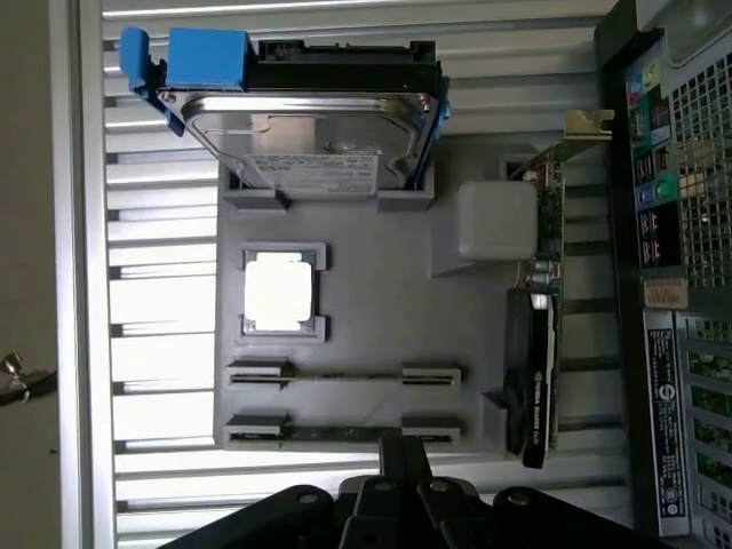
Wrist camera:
**Question:** Please determine how far apart the ram at (x=343, y=434) and the grey bracket at (x=257, y=432) are. In cm, please.
**Answer:** Roughly 5.4 cm.

**Question:** Depth estimate for the grey bracket at (x=257, y=432), please. In cm, please.
**Answer:** Roughly 27.8 cm.

**Question:** Find the real distance, not the image one, between the grey tray at (x=378, y=309) and the drive at (x=309, y=126). In cm, please.
**Answer:** Roughly 15.2 cm.

**Question:** Find how much deeper the grey tray at (x=378, y=309) is than the card at (x=538, y=343) in this image. In cm, please.
**Answer:** Roughly 7.3 cm.

